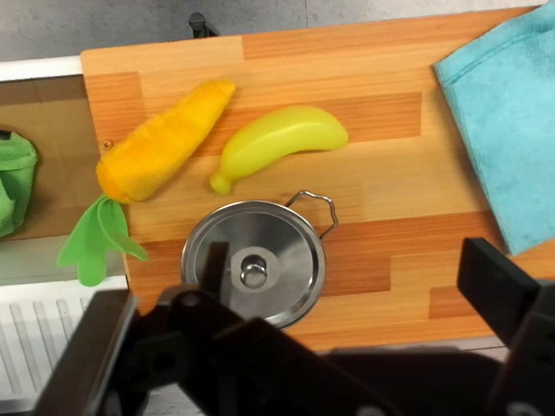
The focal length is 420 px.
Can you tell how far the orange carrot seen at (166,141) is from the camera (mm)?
roughly 265 millimetres

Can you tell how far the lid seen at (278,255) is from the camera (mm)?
roughly 301 millimetres

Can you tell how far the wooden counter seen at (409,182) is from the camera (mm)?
roughly 306 millimetres

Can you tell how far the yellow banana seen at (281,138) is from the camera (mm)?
roughly 273 millimetres

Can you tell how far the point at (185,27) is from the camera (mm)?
roughly 796 millimetres

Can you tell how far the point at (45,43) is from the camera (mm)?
roughly 800 millimetres

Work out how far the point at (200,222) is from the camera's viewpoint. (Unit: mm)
roughly 296 millimetres

